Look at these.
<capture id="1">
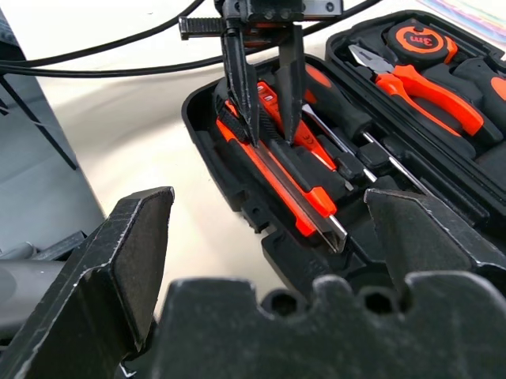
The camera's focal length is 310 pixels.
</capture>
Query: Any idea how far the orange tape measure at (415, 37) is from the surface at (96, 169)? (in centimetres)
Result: 29.2cm
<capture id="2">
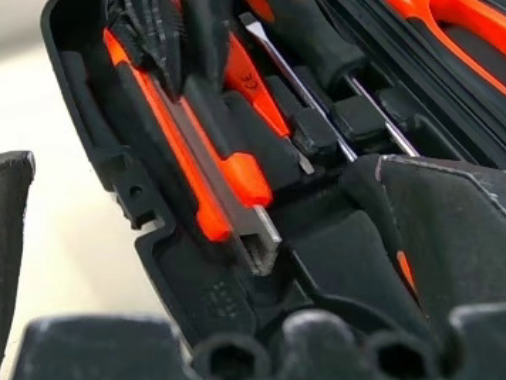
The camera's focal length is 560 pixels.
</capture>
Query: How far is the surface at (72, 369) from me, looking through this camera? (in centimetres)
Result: 4.9cm
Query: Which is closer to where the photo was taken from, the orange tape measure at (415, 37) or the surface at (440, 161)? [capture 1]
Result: The surface at (440, 161)
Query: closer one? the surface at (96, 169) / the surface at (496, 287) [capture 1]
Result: The surface at (496, 287)
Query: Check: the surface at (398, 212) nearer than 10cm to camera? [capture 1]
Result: Yes
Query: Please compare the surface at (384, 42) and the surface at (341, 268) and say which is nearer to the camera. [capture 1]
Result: The surface at (341, 268)
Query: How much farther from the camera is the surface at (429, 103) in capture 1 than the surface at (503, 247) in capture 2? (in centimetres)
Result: 17.1cm
